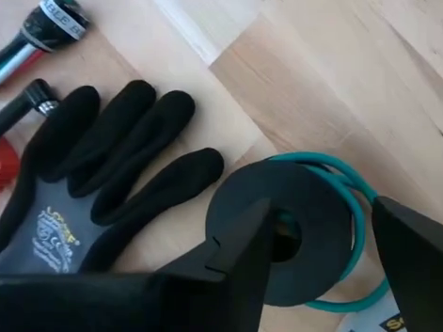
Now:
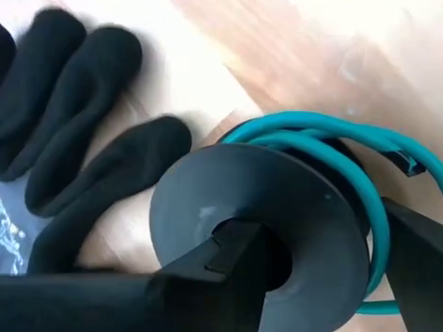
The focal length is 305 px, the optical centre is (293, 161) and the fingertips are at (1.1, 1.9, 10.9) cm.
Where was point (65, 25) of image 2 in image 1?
[144, 90]
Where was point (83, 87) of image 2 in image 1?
[150, 131]
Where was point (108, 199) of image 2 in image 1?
[160, 208]
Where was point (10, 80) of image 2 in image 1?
[99, 124]
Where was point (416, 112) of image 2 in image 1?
[371, 146]
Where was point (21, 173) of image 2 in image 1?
[92, 190]
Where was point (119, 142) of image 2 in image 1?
[174, 165]
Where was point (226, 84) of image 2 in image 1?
[250, 128]
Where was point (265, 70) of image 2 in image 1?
[276, 119]
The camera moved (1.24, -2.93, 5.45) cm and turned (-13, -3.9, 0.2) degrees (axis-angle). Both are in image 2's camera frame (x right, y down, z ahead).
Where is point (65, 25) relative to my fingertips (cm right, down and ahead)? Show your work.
In image 1: (144, 90)
Lens distortion: small
Without the rotation = (144, 90) rotated by (13, 3.9, -0.2) degrees = (158, 16)
Disparity in x = 158 - 65 = 93 px
Pixels from centre = 158 - 293 = -135 px
Depth = (focal length * move right - pixels from centre * move ahead) / disparity = (305 * 1.24 - (-135) * 5.45) / 93 = (378.2 - (-735.75)) / 93 = 1113.95 / 93 = 12.0 cm
Right of the camera = (x - centre x) * depth / focal length = (65 - 293) * 12.0 / 305 = -9.0 cm
Down from the camera = (y - centre y) * depth / focal length = (25 - 161) * 12.0 / 305 = -5.4 cm
From the fingertips = (right, down, depth) - fingertips = (-9.0, -5.4, 12.0) - (1.1, 1.9, 10.9) = (-10.1, -7.3, 1.1) cm
Would closing now pinch that exact spot? no
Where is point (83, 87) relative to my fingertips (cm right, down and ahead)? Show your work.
In image 1: (150, 131)
Lens distortion: small
Without the rotation = (150, 131) rotated by (13, 3.9, -0.2) degrees = (168, 61)
Disparity in x = 168 - 83 = 85 px
Pixels from centre = 168 - 293 = -125 px
Depth = (focal length * move right - pixels from centre * move ahead) / disparity = (305 * 1.24 - (-125) * 5.45) / 85 = (378.2 - (-681.25)) / 85 = 1059.45 / 85 = 12.5 cm
Right of the camera = (x - centre x) * depth / focal length = (83 - 293) * 12.5 / 305 = -8.6 cm
Down from the camera = (y - centre y) * depth / focal length = (87 - 161) * 12.5 / 305 = -3.0 cm
From the fingertips = (right, down, depth) - fingertips = (-8.6, -3.0, 12.5) - (1.1, 1.9, 10.9) = (-9.7, -4.9, 1.6) cm
Would closing now pinch that exact spot? no
